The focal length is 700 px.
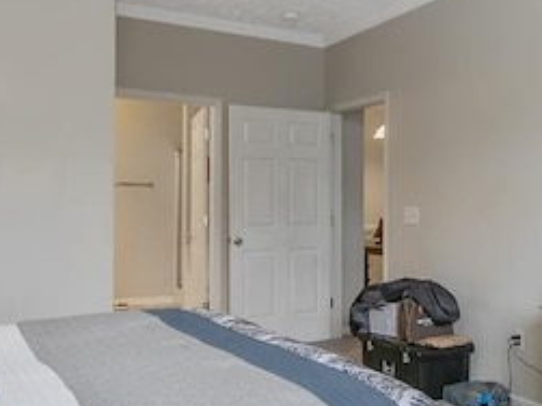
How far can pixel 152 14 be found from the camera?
17.8 feet

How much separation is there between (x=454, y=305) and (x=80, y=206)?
7.24 feet

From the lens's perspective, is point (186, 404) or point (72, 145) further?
point (72, 145)

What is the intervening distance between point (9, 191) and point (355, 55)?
287cm

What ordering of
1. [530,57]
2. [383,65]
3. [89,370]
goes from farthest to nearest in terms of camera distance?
[383,65] → [530,57] → [89,370]

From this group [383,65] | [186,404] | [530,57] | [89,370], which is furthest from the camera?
[383,65]

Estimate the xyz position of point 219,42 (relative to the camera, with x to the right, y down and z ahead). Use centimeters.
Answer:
(-37, -127, 567)

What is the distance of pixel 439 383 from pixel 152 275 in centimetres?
490

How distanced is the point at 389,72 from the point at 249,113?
47.4 inches

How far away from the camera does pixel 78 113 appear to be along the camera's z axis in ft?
12.9

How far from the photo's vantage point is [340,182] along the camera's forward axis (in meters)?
6.02

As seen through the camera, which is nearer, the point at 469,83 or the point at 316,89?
the point at 469,83

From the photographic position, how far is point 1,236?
12.3 feet

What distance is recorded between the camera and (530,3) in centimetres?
373

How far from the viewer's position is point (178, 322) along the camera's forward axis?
2439mm

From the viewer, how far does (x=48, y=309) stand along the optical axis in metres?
3.83

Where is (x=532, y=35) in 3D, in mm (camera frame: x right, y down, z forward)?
(1462, -941, 3715)

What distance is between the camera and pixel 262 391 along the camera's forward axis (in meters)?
1.48

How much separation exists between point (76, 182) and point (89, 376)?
2325 mm

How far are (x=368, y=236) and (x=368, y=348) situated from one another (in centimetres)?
356

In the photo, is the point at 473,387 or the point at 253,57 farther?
the point at 253,57

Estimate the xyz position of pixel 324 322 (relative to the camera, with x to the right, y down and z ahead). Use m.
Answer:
(0.48, 1.01, 5.92)

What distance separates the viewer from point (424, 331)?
4.17 m
